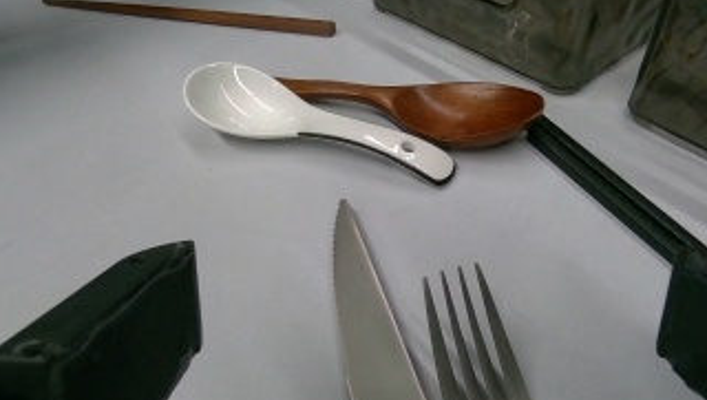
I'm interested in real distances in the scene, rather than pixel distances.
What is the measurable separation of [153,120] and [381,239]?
0.496ft

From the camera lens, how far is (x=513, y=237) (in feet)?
0.559

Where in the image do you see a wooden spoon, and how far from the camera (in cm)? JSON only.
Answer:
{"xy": [454, 109], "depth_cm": 20.4}

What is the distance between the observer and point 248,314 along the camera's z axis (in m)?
0.166

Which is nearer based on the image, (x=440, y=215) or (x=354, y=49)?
(x=440, y=215)

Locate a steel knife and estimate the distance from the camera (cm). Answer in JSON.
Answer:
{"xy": [376, 376], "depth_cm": 14.0}

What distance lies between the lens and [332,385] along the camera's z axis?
14.3 centimetres

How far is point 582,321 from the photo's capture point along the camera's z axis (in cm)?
14.4

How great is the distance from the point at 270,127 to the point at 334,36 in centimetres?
10.0

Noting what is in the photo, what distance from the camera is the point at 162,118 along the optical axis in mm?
259

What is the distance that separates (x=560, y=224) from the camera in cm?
17.1

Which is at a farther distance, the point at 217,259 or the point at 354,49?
the point at 354,49

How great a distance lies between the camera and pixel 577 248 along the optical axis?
163 millimetres

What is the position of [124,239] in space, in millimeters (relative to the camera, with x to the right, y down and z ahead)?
(-93, 16, 201)

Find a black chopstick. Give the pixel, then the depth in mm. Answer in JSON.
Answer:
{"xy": [608, 188], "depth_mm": 175}

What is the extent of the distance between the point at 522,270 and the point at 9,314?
0.188 meters

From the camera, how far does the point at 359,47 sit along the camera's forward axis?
0.278 metres

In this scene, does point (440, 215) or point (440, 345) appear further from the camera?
point (440, 215)

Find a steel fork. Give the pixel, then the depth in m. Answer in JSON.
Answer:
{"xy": [487, 396], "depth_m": 0.133}

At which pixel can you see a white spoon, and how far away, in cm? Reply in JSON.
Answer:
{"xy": [288, 111], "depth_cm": 22.6}

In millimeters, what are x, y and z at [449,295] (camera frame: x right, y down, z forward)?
(32, 31, 155)

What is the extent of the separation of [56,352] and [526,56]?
0.722 ft
